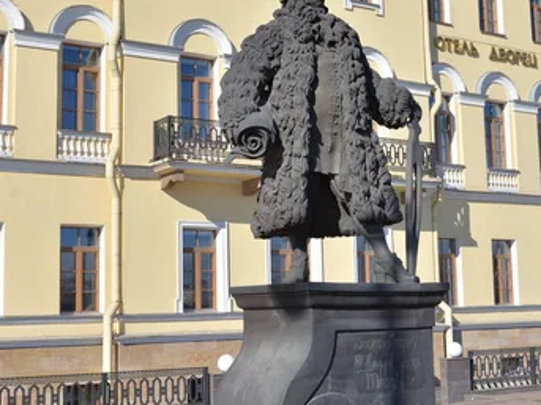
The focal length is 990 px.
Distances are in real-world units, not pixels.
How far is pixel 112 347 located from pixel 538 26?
1533 cm

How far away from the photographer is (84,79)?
1966 centimetres

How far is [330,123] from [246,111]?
0.65 meters

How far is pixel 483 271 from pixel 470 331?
1.61 metres

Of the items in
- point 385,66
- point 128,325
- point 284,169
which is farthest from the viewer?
point 385,66

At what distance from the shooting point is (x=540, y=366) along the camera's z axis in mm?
23874

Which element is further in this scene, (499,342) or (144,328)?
(499,342)

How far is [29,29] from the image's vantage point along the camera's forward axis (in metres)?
18.9

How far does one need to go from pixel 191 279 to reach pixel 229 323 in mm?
1191

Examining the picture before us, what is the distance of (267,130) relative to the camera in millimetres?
7441

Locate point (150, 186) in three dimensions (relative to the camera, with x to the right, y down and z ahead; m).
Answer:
(-2.38, -0.32, 19.78)

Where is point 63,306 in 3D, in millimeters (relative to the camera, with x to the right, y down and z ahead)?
(-3872, 1949, 18875)

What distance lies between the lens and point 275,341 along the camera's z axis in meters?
7.19

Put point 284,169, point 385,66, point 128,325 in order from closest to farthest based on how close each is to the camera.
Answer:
point 284,169 → point 128,325 → point 385,66

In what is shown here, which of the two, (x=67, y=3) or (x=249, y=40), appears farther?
(x=67, y=3)

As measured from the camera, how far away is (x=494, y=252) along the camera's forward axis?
81.6 feet

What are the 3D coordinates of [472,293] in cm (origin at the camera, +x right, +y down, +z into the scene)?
(493, 224, 2402)

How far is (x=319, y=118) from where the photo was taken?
7581mm

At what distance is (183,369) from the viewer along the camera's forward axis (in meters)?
18.5

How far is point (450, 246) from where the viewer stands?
2402 cm

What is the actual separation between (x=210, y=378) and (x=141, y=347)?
1.55m

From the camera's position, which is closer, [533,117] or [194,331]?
[194,331]

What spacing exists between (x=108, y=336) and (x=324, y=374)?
1240 cm
